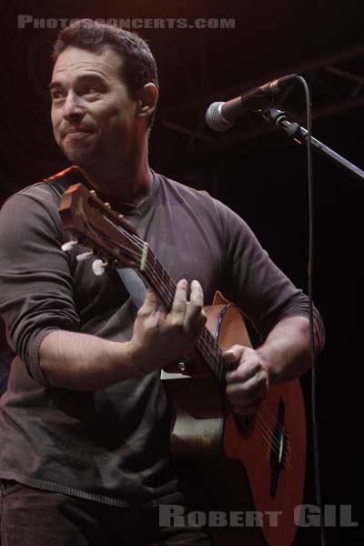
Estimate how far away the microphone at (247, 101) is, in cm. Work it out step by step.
Edges: (205, 113), (297, 78)
Physical size across the line of sight ≈ 32.9 cm
Size in pixels = √((297 - 205)² + (113 - 78)²) = 98 px
Focal length ≈ 1410 px
Distance = focal length · physical size / size in pixels = 1410 · 32.9 / 98 = 473.4 cm
